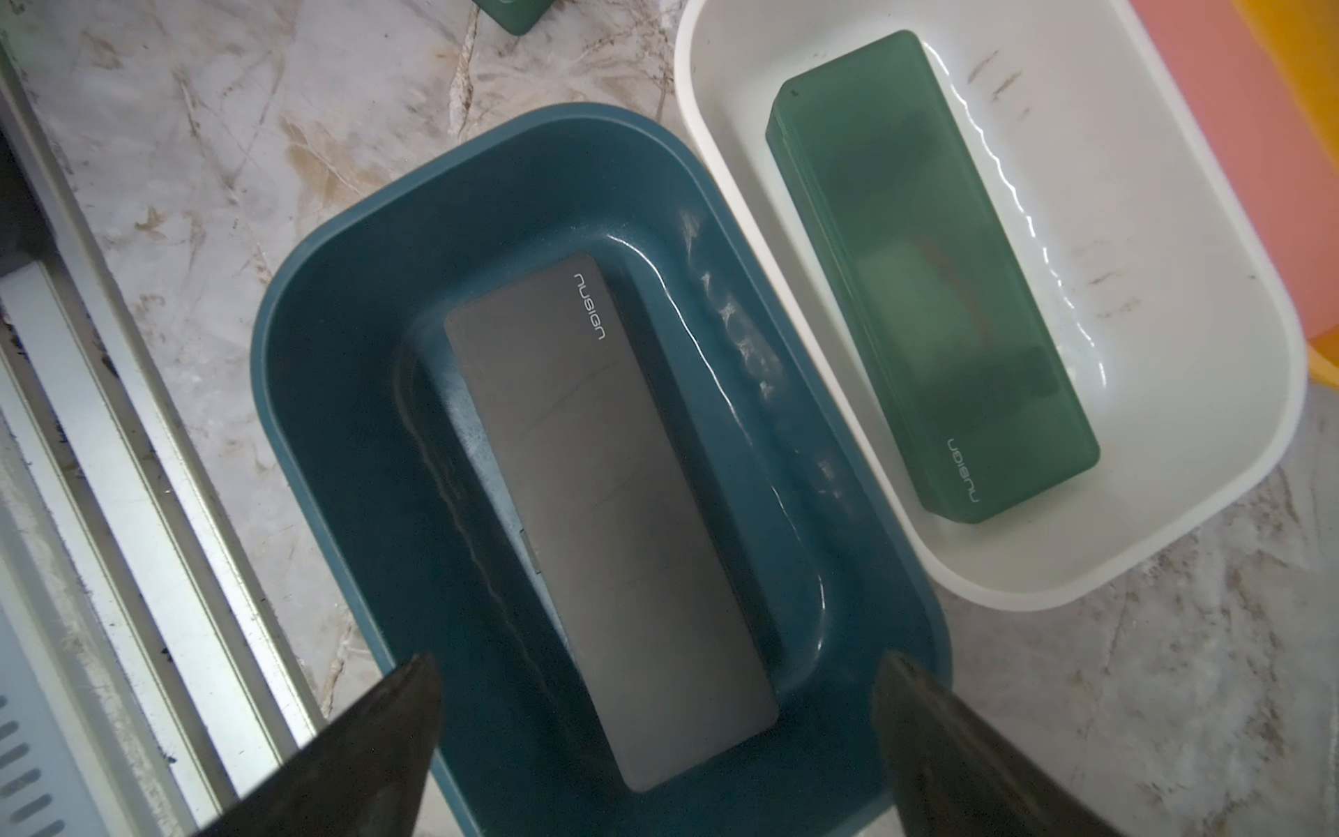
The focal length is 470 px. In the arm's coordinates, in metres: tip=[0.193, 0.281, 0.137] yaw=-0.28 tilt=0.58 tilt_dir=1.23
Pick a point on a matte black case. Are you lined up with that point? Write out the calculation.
Matte black case: pixel (617, 522)
Spot straight below the gripper: (652, 578)
Error right in the image ≈ -0.014 m
Error up in the image ≈ 0.021 m
Image right, in the arm's axes = (cos(yaw), sin(yaw)) = (cos(-0.28), sin(-0.28)) = (0.961, -0.276)
Image up, in the arm's axes = (-sin(yaw), cos(yaw)) = (0.276, 0.961)
Move = error right × image right + error up × image up = -0.014 × (0.961, -0.276) + 0.021 × (0.276, 0.961) = (-0.008, 0.024) m
New position = tip + move = (0.193, 0.281) + (-0.008, 0.024) = (0.185, 0.305) m
Length of the move = √((-0.008)² + 0.024²) = 0.025 m
Lined up (within 0.02 m)? 0.025 ≥ 0.02, so no
